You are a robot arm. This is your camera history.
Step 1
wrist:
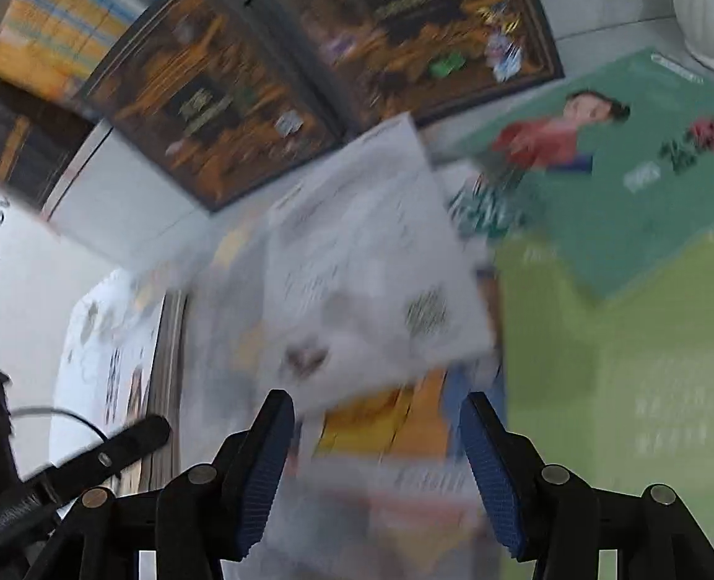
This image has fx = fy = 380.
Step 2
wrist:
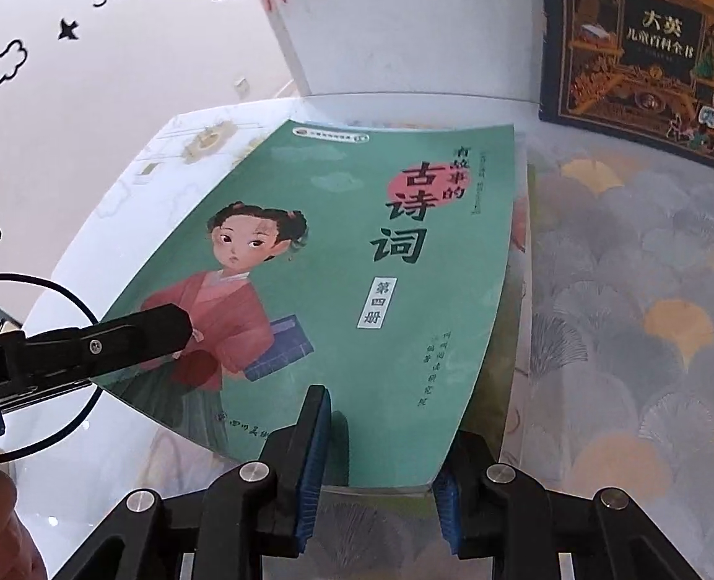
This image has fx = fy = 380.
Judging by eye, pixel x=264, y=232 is 18.9 cm from the camera.
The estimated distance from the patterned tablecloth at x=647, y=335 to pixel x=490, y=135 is 15.7 cm.
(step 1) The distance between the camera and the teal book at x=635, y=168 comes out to 17.1 cm.
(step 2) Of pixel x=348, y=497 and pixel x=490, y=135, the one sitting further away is pixel x=490, y=135.
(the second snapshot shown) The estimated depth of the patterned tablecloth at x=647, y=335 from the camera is 17.9 cm.
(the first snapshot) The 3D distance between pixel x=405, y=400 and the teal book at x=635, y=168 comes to 19.0 cm.
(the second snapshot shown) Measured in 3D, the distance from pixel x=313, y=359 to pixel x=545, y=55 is 31.1 cm.
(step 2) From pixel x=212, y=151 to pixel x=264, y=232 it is 31.0 cm.
